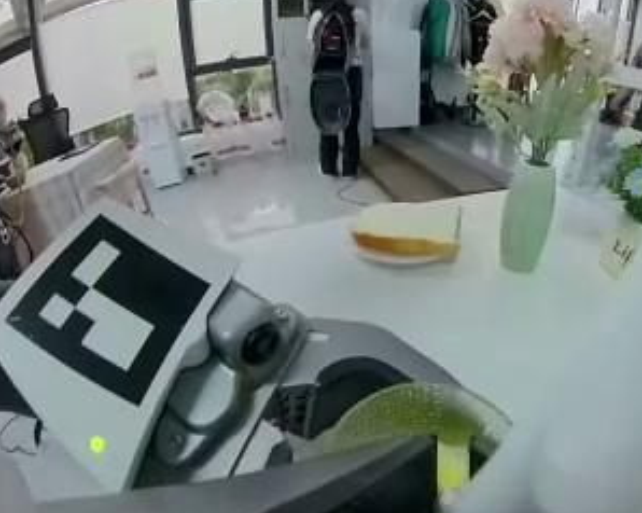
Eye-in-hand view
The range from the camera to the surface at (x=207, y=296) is 5.0 in.
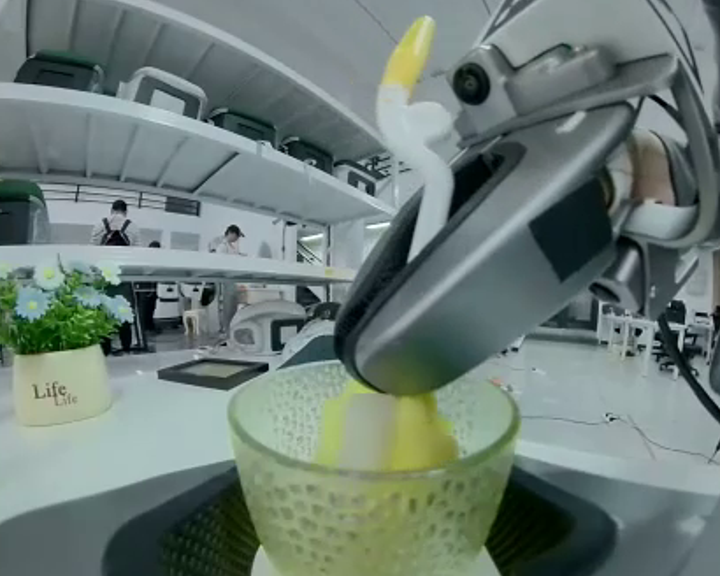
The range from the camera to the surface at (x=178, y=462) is 6.2 in.
